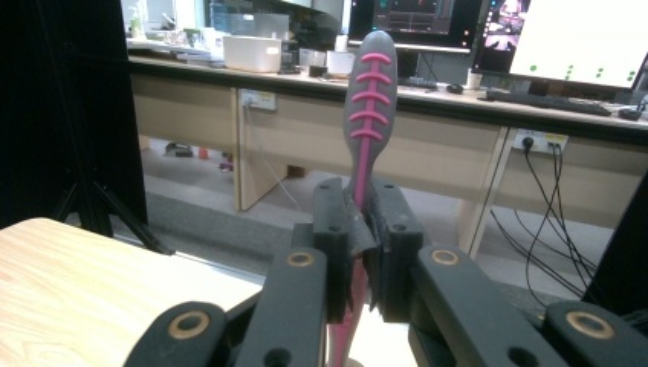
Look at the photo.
Euclidean the surface at x=644, y=228–the surface at x=28, y=173 (metres): 2.0
the surface at x=635, y=165 camera range (metres): 1.2
deeper object, the surface at x=557, y=288 vs the surface at x=456, y=58: surface at x=456, y=58
